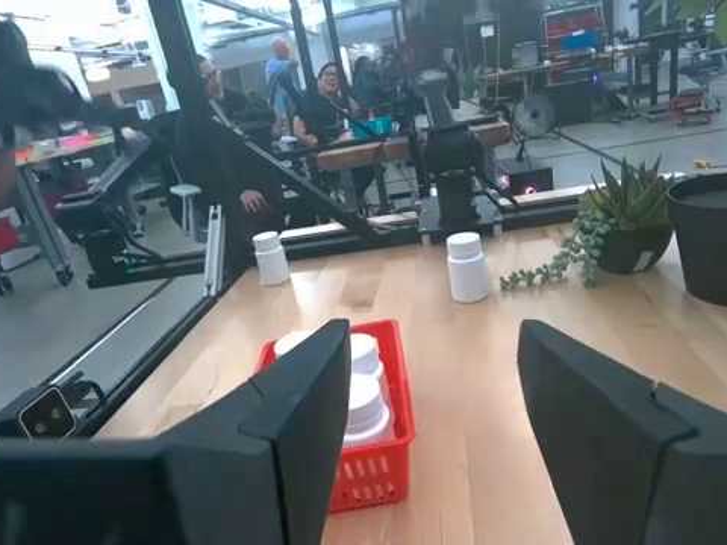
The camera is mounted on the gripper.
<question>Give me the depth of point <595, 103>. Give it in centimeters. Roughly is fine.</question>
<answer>370 cm from the camera.</answer>
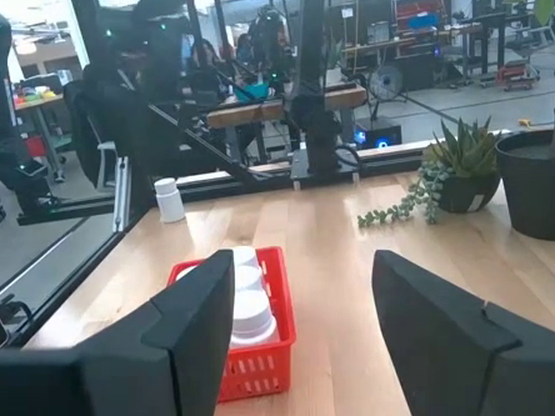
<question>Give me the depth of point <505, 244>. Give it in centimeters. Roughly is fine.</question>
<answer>46 cm from the camera.</answer>
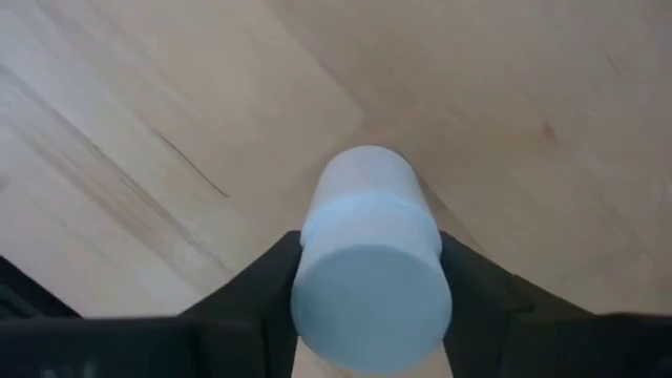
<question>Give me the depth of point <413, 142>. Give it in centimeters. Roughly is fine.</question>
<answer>12 cm from the camera.</answer>
